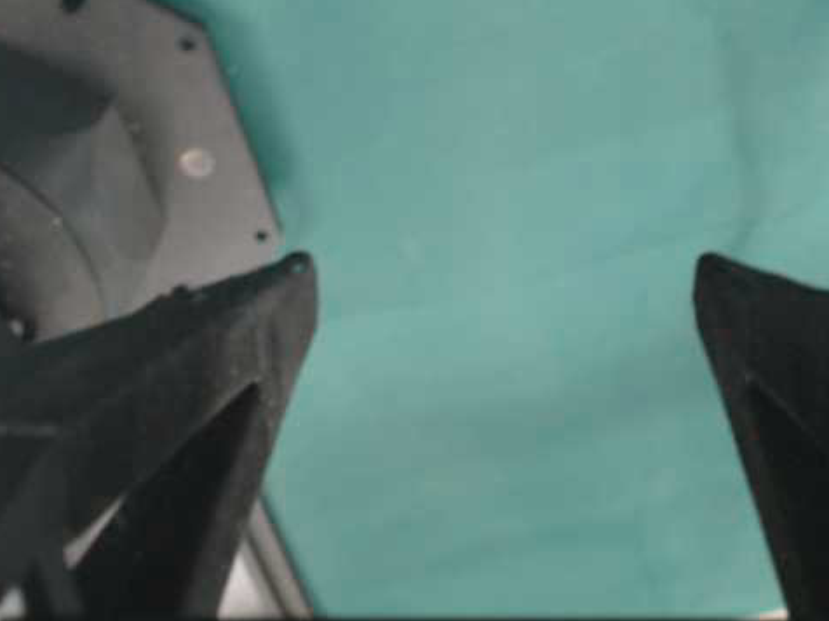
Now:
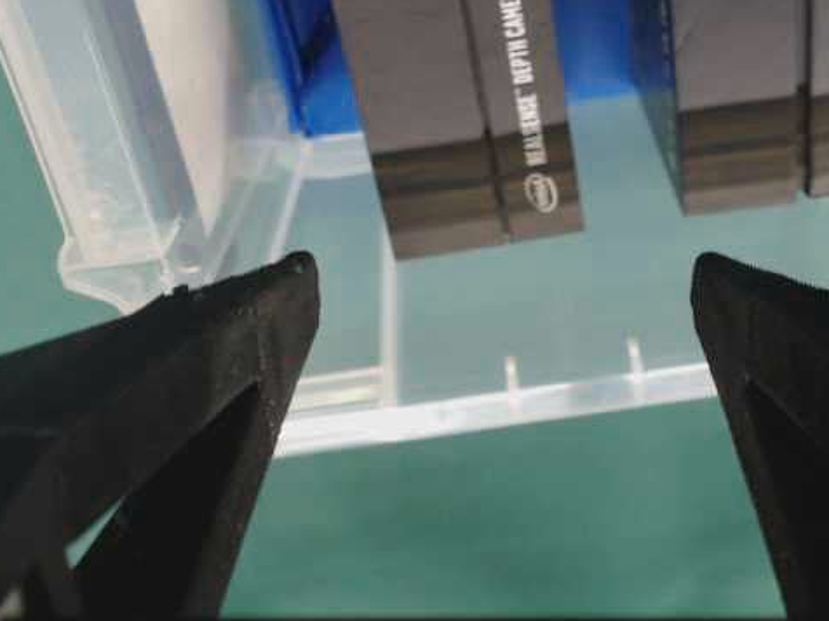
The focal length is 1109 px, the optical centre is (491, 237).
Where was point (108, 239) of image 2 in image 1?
out of view
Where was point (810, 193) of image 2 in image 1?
out of view
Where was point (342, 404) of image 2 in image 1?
out of view
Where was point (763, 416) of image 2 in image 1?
on the gripper
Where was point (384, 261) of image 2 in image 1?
out of view
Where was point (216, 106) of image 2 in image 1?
out of view
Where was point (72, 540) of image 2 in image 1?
on the gripper
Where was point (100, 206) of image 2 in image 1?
out of view
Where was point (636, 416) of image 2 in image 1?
out of view
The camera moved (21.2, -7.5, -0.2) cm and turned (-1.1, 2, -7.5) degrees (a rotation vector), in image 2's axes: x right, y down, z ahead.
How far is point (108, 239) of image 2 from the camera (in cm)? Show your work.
Same point in image 1: out of view, so can't triangulate
Estimated depth ≈ 23.9 cm
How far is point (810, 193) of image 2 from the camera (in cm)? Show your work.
Same point in image 1: out of view, so can't triangulate
Estimated depth ≈ 29.7 cm
